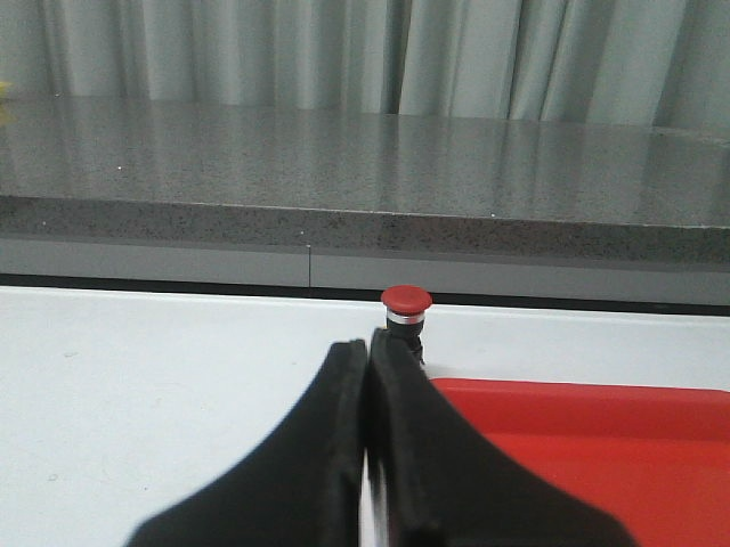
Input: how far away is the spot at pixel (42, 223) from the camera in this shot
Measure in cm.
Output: Approx. 54.2cm.
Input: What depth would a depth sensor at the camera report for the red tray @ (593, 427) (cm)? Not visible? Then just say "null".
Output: Approx. 39.2cm.
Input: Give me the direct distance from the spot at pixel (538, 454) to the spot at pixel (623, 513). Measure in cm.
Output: Approx. 6.0cm.
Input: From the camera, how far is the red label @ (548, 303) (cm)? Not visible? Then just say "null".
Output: null
